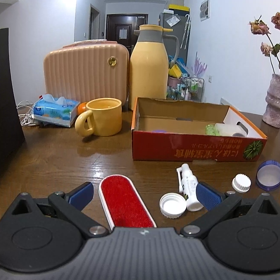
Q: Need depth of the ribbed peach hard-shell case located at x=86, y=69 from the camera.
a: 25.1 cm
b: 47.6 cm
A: b
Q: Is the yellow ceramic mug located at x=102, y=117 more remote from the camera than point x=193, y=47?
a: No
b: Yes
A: a
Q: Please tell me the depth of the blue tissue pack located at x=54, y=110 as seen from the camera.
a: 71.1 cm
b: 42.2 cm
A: b
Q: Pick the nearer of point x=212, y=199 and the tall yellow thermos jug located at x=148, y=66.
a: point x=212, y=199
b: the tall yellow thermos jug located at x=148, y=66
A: a
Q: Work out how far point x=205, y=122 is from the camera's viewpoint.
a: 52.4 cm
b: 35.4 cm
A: a
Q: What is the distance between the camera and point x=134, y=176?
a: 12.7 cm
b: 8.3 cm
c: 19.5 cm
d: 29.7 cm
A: d
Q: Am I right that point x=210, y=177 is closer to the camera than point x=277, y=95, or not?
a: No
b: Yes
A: b
